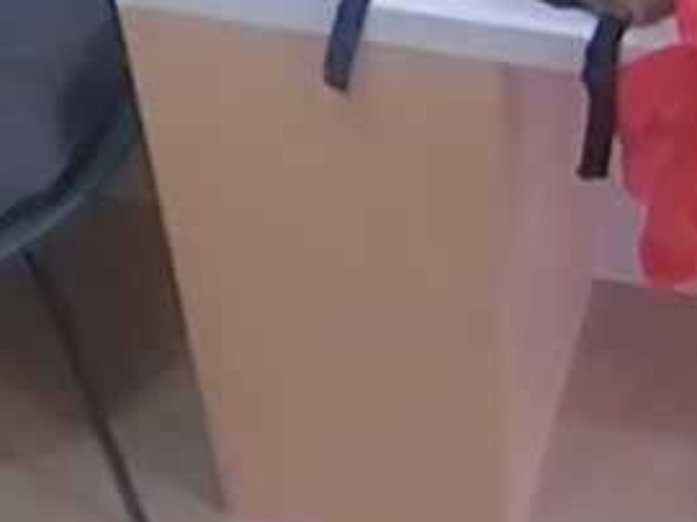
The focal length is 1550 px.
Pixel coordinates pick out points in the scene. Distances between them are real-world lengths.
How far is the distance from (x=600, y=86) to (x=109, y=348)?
2.460ft

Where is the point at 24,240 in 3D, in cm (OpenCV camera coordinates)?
(-32.3, -2.3, 163.5)

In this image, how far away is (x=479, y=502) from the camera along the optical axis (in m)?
1.855

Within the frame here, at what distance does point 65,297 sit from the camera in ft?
5.649

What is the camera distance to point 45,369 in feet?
6.575

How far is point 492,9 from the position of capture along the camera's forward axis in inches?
51.06

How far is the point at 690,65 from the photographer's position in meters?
1.199

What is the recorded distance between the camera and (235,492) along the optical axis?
1.835 m

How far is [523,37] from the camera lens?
1.274 meters

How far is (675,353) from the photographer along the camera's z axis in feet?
6.179

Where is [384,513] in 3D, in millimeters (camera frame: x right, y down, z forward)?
(45, 294, 1846)

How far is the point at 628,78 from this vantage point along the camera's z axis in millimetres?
1258

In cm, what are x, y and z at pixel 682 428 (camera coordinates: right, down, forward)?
(41.1, 20.8, 189.1)
